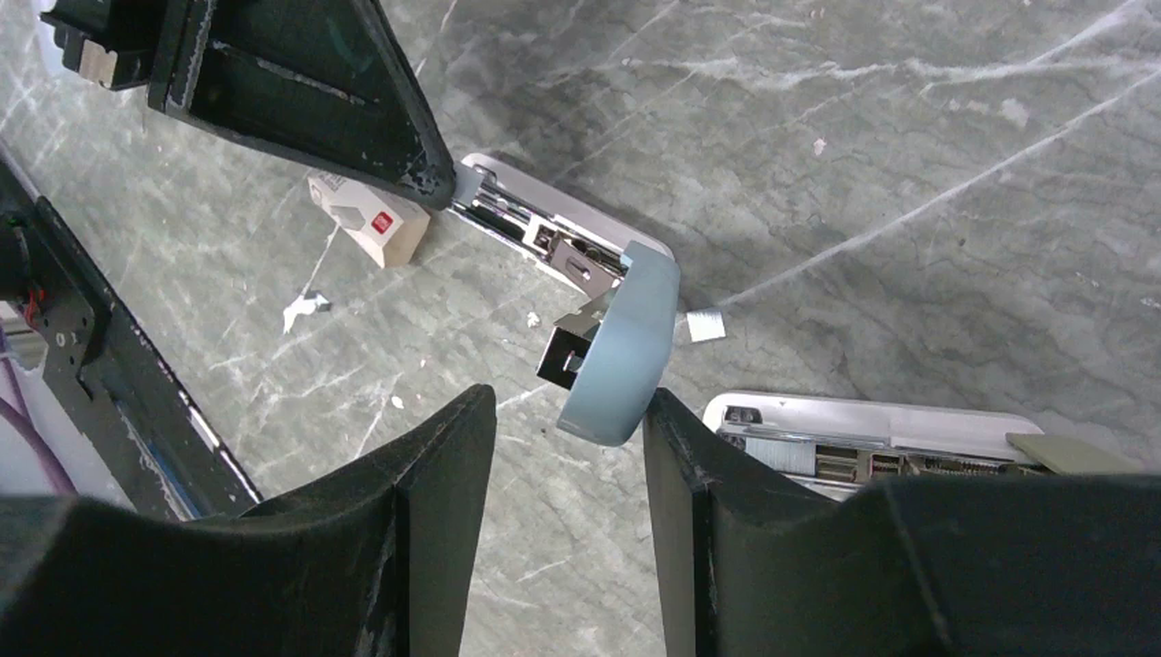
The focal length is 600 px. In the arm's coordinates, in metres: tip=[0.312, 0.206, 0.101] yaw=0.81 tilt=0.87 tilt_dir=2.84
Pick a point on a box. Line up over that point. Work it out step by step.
Box: at (381, 218)
Where the gripper would land: (686, 349)
Offset right in the image ≈ -0.135 m
Offset up in the image ≈ 0.052 m
Image right, in the arm's axes = (cos(yaw), sin(yaw)) = (cos(0.81), sin(0.81)) = (0.689, 0.724)
Image up, in the arm's axes = (-sin(yaw), cos(yaw)) = (-0.724, 0.689)
Move = offset right · image right + offset up · image up = -0.135 · (0.689, 0.724) + 0.052 · (-0.724, 0.689) = (-0.131, -0.062) m
New position = tip + move = (0.312, 0.206) + (-0.131, -0.062) = (0.181, 0.144) m
Length of the move = √((-0.131)² + (-0.062)²) = 0.145 m
Lined up to begin with (within 0.02 m)? 0.145 ≥ 0.02, so no
